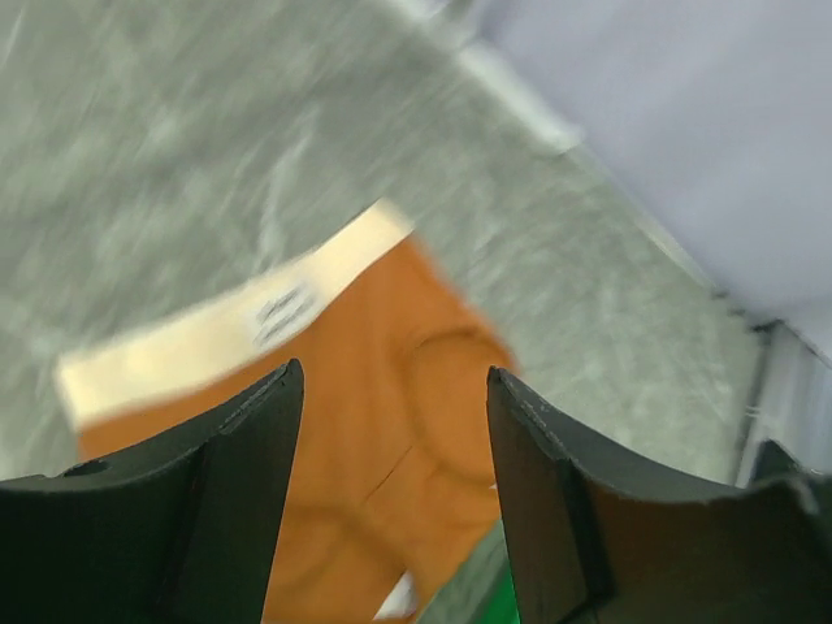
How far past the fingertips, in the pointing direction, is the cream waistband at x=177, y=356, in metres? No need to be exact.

0.10 m

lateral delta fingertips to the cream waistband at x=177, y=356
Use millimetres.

141 mm left

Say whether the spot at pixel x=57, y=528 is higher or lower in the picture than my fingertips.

lower

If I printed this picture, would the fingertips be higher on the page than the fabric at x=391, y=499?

yes

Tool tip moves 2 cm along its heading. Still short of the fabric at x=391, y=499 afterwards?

yes

